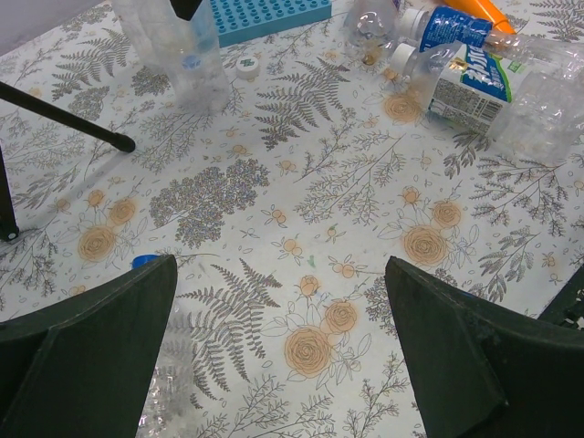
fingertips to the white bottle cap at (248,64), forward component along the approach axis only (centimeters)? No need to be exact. Approximately 36cm
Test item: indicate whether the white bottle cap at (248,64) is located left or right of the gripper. Left
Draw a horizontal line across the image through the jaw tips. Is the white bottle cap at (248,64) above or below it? Above
